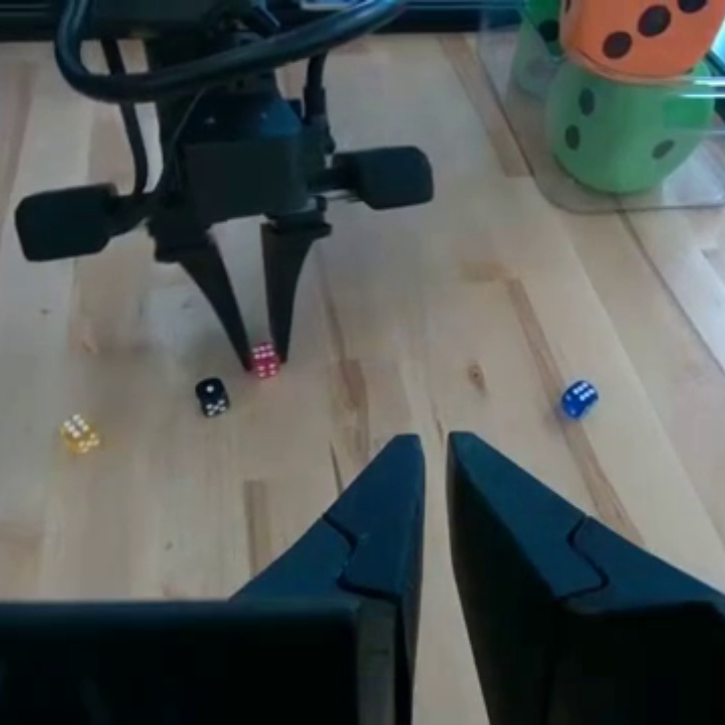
How much further along its pointing direction must the tool tip go to reach the level of the blue die @ <576, 399>? Tell me briefly.
Answer: Roughly 21.6 centimetres.
Please say if the blue die @ <576, 399> is on the left or right of the tool. Tell me briefly.
Answer: From what I can see, right.
